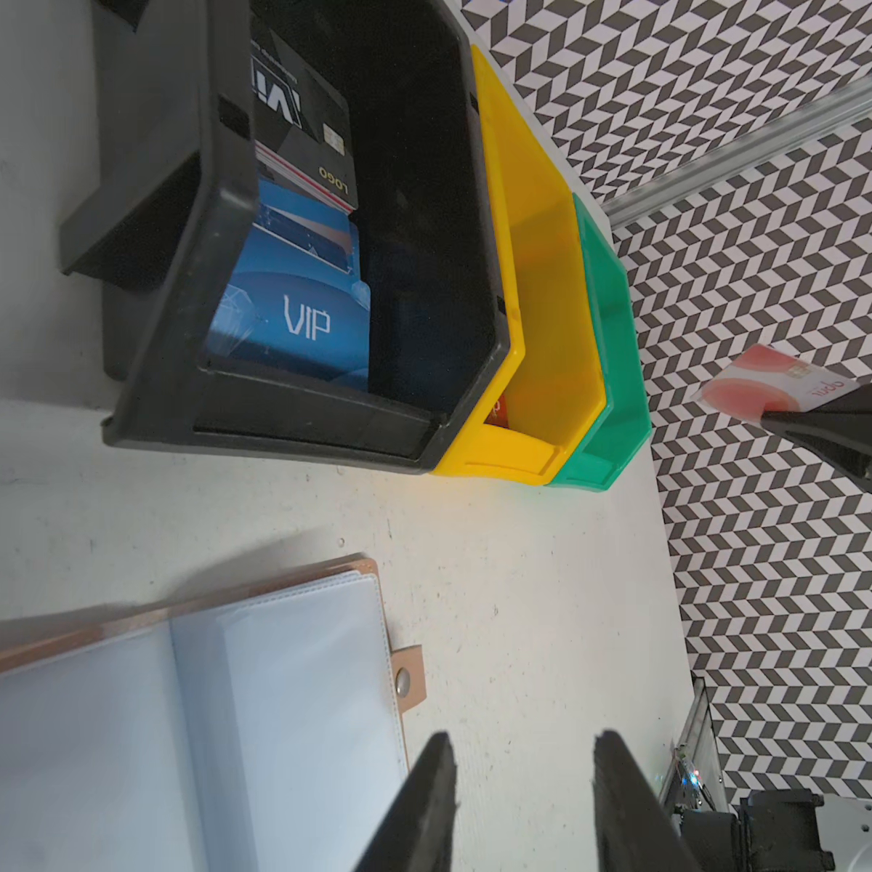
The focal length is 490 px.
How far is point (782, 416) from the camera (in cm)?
27.6
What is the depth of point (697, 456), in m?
0.79
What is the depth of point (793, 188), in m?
0.73
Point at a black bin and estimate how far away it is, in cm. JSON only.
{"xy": [155, 234], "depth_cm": 12.3}
